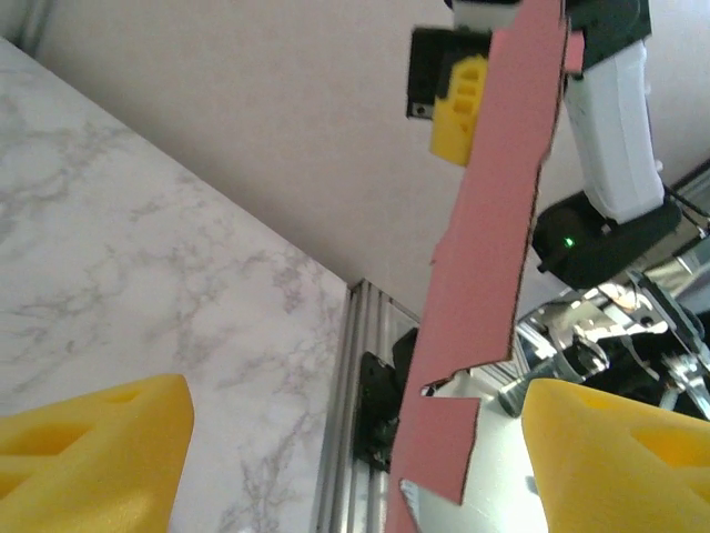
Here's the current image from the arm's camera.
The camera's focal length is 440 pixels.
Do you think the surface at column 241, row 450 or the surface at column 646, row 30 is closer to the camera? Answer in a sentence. Looking at the surface at column 241, row 450 and the surface at column 646, row 30, the camera sits closer to the surface at column 646, row 30.
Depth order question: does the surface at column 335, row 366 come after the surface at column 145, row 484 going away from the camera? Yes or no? Yes
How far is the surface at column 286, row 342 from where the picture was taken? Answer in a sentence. The range from the camera to the surface at column 286, row 342 is 64.4 cm.
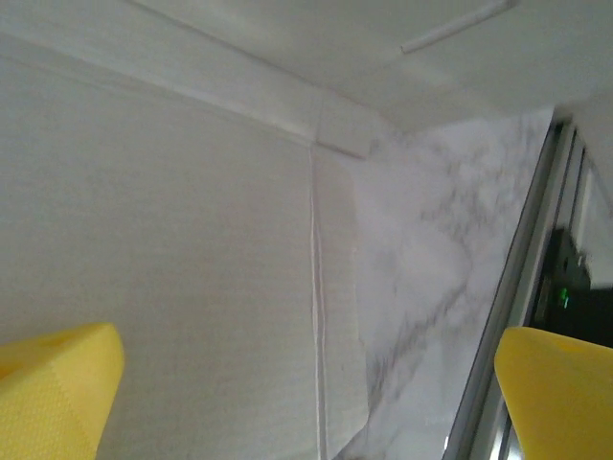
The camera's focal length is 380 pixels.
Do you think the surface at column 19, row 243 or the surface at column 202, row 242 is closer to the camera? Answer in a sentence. Looking at the surface at column 19, row 243 and the surface at column 202, row 242, the camera sits closer to the surface at column 19, row 243.
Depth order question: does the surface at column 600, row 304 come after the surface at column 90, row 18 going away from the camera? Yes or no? Yes
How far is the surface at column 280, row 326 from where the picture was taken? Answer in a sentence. The range from the camera to the surface at column 280, row 326 is 13.8 cm.
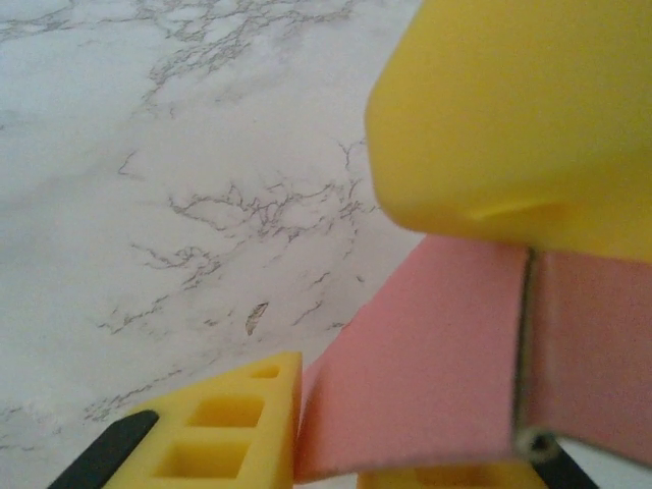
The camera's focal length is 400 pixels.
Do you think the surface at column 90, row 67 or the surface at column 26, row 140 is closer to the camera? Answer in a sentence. Looking at the surface at column 90, row 67 and the surface at column 26, row 140, the camera sits closer to the surface at column 26, row 140.
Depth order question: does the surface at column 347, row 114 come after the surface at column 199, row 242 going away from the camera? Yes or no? Yes
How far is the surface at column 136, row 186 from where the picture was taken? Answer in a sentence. The range from the camera to the surface at column 136, row 186 is 17.0 cm.
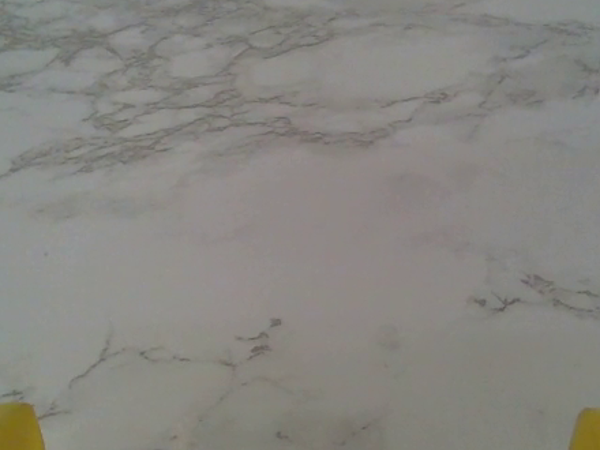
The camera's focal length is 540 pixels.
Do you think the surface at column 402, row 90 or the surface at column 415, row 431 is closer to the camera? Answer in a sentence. Looking at the surface at column 402, row 90 and the surface at column 415, row 431, the camera sits closer to the surface at column 415, row 431.
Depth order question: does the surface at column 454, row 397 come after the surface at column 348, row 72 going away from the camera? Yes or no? No
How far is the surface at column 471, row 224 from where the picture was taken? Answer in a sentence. The range from the camera to the surface at column 471, row 224 is 19.5 cm.
